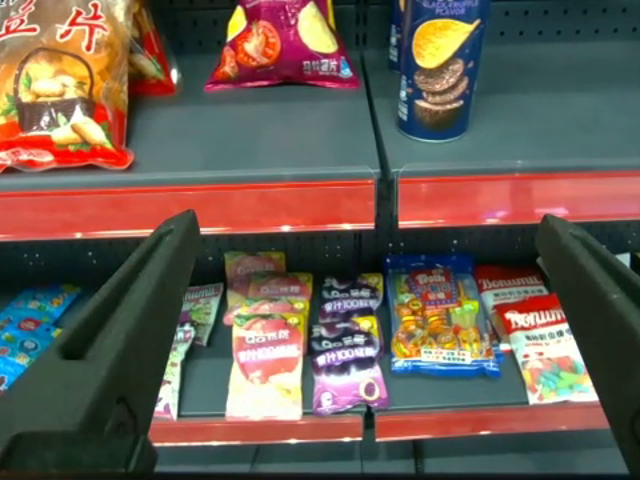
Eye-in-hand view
Question: For the surface at 55,52 and the surface at 340,102, which is farther from the camera?
Answer: the surface at 340,102

Question: For the surface at 286,214 and the surface at 503,300, which is farther from the camera?
Answer: the surface at 503,300

Question: Based on this photo, what's the distance between the surface at 90,59 and the surface at 340,102?
Answer: 231 millimetres

Question: At what distance from the camera does the surface at 90,59 appear?
Answer: 386 millimetres

Question: How far away does the surface at 132,154 sit from the point where this was shot?
Answer: 387 millimetres

Question: the depth at the surface at 406,130?
Answer: 397 millimetres

Question: The surface at 406,130 from the surface at 286,214, distance?
Answer: 139 millimetres

